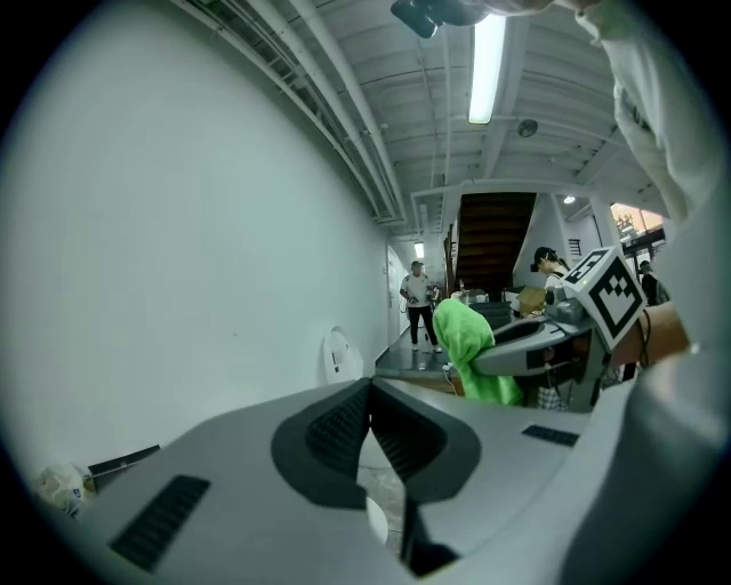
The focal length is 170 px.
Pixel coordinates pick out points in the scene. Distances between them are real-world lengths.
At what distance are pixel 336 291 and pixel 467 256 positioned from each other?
112.40 inches

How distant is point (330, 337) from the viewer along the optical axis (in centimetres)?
122.1

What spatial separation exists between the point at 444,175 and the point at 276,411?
2.54 meters

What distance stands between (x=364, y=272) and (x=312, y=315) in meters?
1.16

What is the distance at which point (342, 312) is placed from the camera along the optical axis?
152.2cm

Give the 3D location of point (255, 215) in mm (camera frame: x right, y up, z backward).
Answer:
(-548, 388, -724)

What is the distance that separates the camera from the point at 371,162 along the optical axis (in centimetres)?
145.4

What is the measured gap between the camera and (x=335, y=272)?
1.46m

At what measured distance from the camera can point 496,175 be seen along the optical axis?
69.60 inches

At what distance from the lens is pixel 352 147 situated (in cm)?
138.9

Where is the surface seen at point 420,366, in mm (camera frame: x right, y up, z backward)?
(815, -1085, -2401)

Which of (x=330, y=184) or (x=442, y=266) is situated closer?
(x=330, y=184)

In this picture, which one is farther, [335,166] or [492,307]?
[492,307]

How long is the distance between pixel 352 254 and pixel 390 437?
1.81 meters

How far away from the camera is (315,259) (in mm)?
1202

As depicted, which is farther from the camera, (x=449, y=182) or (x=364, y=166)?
(x=449, y=182)

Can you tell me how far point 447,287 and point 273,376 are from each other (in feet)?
13.01

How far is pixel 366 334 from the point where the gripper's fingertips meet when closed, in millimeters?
1996

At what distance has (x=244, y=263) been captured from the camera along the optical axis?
67.9 centimetres

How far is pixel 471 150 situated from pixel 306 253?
2.21 meters

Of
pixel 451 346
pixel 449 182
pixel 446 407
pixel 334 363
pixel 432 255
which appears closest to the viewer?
pixel 446 407

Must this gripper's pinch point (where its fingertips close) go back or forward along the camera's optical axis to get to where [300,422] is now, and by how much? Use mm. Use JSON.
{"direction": "back", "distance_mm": 54}

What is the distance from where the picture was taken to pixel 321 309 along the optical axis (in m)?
1.23

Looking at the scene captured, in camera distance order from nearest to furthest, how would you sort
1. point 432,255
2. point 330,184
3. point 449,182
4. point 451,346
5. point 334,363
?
point 451,346, point 334,363, point 330,184, point 449,182, point 432,255

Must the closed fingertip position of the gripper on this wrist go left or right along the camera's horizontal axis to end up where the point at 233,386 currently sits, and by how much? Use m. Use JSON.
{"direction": "left", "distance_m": 0.563}

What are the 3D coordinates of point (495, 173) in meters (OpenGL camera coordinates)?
(1.757, 1.649, -1.739)

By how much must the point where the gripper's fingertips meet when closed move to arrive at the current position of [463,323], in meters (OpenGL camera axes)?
(0.095, 0.021, -0.058)
